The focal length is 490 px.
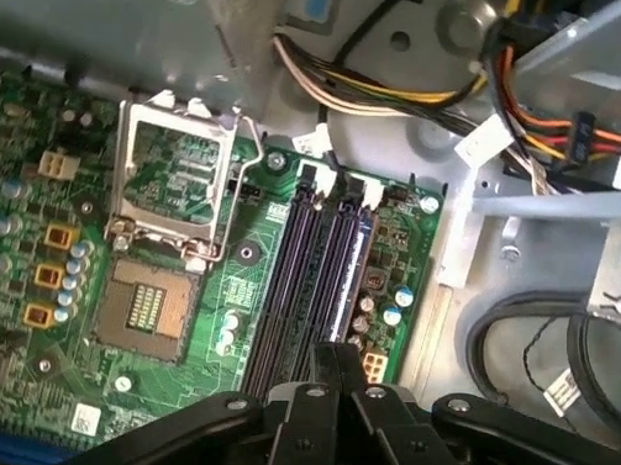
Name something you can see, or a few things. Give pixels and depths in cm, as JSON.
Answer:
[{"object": "CPU socket", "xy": [153, 308], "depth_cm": 22.1}, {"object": "white latches", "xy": [363, 186], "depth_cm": 20.5}, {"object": "ram", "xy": [353, 275], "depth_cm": 21.0}]

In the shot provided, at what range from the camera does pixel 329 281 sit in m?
0.217

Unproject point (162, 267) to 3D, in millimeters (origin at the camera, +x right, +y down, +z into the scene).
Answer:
(-67, 16, 219)

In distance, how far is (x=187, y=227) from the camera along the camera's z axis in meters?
0.212

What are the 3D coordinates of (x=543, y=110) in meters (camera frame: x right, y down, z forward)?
(0.100, -0.052, 0.208)

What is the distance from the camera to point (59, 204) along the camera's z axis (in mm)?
216

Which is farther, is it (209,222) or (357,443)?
(209,222)

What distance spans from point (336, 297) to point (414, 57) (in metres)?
0.118

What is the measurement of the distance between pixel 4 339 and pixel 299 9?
203mm

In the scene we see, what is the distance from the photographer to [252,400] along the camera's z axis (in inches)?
4.44

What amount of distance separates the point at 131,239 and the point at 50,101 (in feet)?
0.238

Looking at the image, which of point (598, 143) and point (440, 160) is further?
point (440, 160)

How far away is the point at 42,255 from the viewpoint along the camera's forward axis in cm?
21.7

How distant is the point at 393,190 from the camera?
21.8cm

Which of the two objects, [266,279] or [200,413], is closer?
[200,413]

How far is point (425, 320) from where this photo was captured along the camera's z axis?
23.7 centimetres

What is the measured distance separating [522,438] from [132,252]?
0.174m

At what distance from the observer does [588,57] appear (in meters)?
0.153
